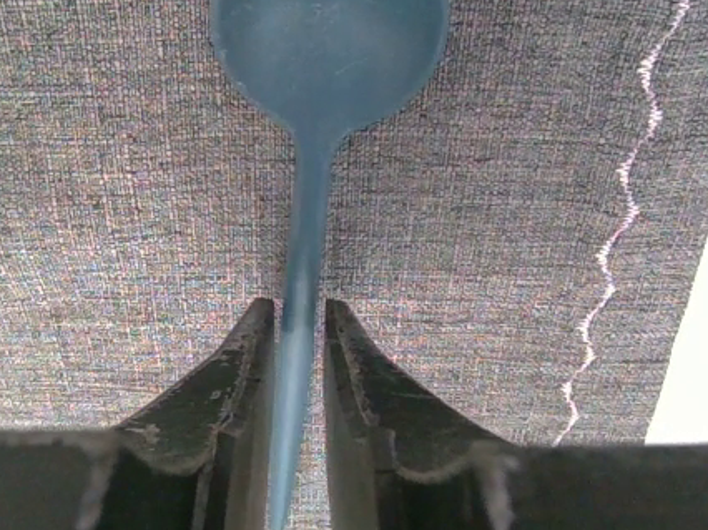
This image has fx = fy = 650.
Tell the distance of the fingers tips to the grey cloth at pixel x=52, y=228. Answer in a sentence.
It's 5.9 cm.
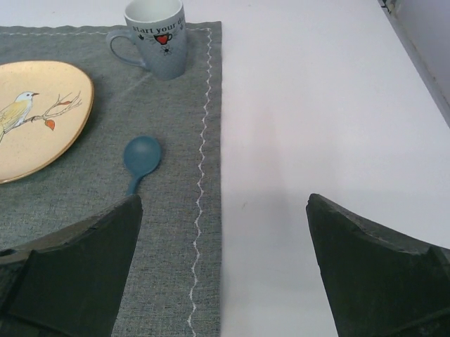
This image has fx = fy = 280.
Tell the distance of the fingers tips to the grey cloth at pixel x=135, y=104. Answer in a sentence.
It's 25.0 cm.
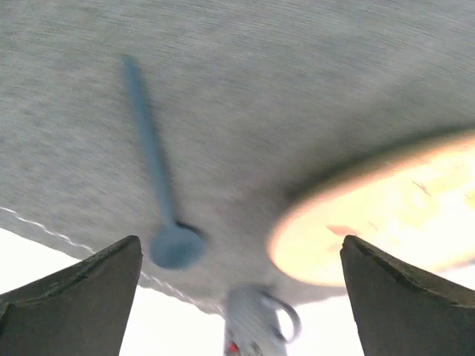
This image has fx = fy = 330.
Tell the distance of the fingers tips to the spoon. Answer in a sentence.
It's 13.8 cm.
